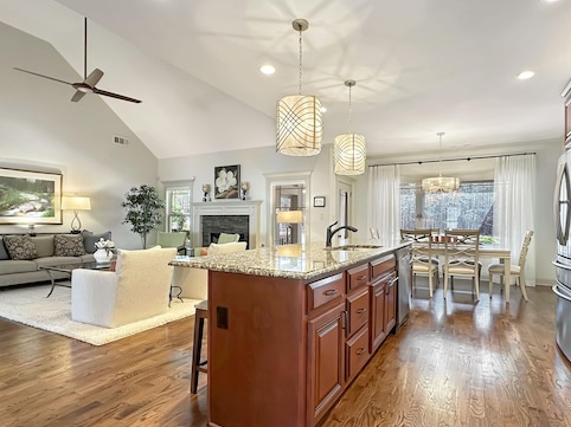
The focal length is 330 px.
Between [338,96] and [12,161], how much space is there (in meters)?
6.00

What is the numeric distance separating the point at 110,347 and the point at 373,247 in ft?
8.39

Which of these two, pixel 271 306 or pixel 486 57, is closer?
pixel 271 306

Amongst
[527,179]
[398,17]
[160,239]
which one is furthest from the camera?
[160,239]

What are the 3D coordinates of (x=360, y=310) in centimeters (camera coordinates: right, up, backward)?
(53, -68, -222)

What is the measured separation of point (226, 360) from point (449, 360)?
1921mm

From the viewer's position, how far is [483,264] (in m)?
5.95

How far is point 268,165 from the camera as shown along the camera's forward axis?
23.1ft

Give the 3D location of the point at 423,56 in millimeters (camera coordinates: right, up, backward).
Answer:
(1339, 1509, -3085)

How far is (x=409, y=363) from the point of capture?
2524 millimetres

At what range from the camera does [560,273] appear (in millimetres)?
2587

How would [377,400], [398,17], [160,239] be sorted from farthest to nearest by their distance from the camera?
1. [160,239]
2. [398,17]
3. [377,400]

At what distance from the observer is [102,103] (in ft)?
25.0

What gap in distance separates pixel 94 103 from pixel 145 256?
552 centimetres

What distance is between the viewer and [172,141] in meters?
8.12

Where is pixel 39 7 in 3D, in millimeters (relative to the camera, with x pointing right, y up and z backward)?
(-3443, 2907, -5039)

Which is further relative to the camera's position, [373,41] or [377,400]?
[373,41]

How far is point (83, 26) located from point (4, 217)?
3588 mm

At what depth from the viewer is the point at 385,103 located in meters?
4.27

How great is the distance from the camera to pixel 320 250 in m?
2.79

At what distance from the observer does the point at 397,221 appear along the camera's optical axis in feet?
21.9

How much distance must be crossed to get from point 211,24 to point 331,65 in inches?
48.2

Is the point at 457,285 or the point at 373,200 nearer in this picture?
the point at 457,285
